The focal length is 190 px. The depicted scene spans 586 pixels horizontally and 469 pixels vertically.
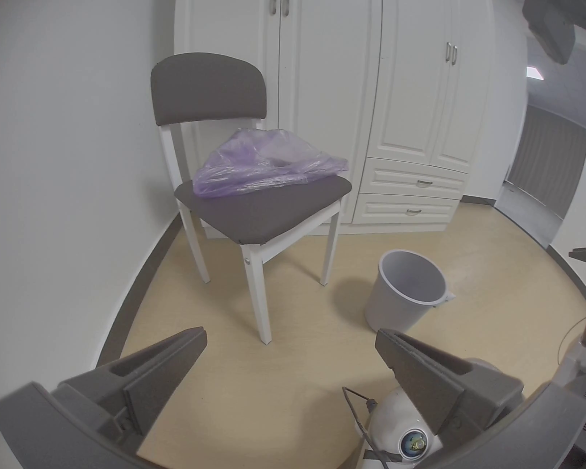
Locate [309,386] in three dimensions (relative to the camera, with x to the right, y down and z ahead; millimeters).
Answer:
(49, 434, 440)

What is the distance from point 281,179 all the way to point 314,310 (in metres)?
0.48

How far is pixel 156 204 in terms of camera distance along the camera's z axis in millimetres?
801

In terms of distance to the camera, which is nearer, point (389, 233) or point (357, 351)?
point (357, 351)

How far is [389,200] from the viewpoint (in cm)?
95.0

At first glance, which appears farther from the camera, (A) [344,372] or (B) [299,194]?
(A) [344,372]

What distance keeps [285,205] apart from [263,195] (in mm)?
61

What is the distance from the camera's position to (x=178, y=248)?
2.995ft

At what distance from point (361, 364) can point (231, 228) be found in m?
0.55

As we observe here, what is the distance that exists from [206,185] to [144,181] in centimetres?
63.6

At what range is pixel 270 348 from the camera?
53.6cm

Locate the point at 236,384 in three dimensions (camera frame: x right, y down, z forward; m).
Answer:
(-0.162, 0.430, 0.434)

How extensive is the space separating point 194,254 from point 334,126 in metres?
0.75

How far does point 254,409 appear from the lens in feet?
1.25

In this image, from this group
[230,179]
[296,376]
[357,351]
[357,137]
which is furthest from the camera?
[357,137]

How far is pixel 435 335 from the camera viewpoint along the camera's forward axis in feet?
1.79

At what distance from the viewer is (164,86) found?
1.097 ft

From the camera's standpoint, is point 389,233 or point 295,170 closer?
point 295,170

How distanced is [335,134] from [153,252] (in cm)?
98.5

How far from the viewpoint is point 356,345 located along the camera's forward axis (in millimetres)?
544

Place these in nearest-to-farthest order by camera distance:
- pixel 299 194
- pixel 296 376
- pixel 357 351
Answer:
1. pixel 299 194
2. pixel 296 376
3. pixel 357 351

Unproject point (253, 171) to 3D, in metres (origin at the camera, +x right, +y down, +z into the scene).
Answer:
(-0.081, -0.131, 0.375)

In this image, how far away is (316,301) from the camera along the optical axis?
69.3cm
